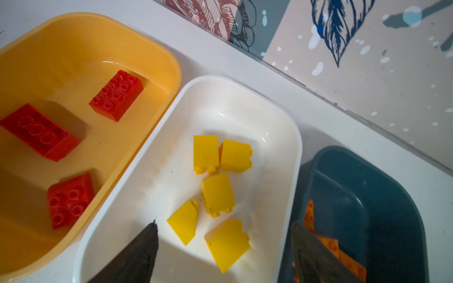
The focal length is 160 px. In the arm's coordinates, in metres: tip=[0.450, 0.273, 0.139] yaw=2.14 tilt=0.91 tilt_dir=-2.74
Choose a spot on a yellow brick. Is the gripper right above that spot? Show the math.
Yellow brick: pixel (228, 245)
Going straight down, the gripper lands at: (205, 224)
Offset right in the image ≈ 0.022 m
Offset up in the image ≈ -0.019 m
Image right, in the arm's axes = (cos(yaw), sin(yaw)) = (cos(2.14), sin(2.14)) = (-0.539, 0.842)
Image up, in the arm's axes = (-sin(yaw), cos(yaw)) = (-0.842, -0.539)
Move = offset right × image right + offset up × image up = 0.022 × (-0.539, 0.842) + (-0.019) × (-0.842, -0.539) = (0.004, 0.029) m
New position = tip + move = (0.450, 0.273) + (0.004, 0.029) = (0.454, 0.302) m
Length of the move = √(0.004² + 0.029²) = 0.029 m
Lined up (within 0.02 m)? 0.029 ≥ 0.02, so no
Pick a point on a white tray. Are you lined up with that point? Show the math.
White tray: pixel (232, 105)
Going straight down, the gripper lands at: (205, 224)
Offset right in the image ≈ 0.026 m
Offset up in the image ≈ 0.148 m
Image right, in the arm's axes = (cos(yaw), sin(yaw)) = (cos(2.14), sin(2.14)) = (-0.539, 0.842)
Image up, in the arm's axes = (-sin(yaw), cos(yaw)) = (-0.842, -0.539)
Move = offset right × image right + offset up × image up = 0.026 × (-0.539, 0.842) + 0.148 × (-0.842, -0.539) = (-0.139, -0.058) m
New position = tip + move = (0.450, 0.273) + (-0.139, -0.058) = (0.311, 0.215) m
Length of the move = √((-0.139)² + (-0.058)²) = 0.151 m
Lined up (within 0.02 m)? 0.151 ≥ 0.02, so no
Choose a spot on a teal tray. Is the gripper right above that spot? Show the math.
Teal tray: pixel (392, 195)
Going straight down, the gripper lands at: (205, 224)
Offset right in the image ≈ 0.256 m
Offset up in the image ≈ 0.036 m
Image right, in the arm's axes = (cos(yaw), sin(yaw)) = (cos(2.14), sin(2.14)) = (-0.539, 0.842)
Image up, in the arm's axes = (-sin(yaw), cos(yaw)) = (-0.842, -0.539)
Move = offset right × image right + offset up × image up = 0.256 × (-0.539, 0.842) + 0.036 × (-0.842, -0.539) = (-0.168, 0.196) m
New position = tip + move = (0.450, 0.273) + (-0.168, 0.196) = (0.282, 0.469) m
Length of the move = √((-0.168)² + 0.196²) = 0.258 m
Lined up (within 0.02 m)? 0.258 ≥ 0.02, so no
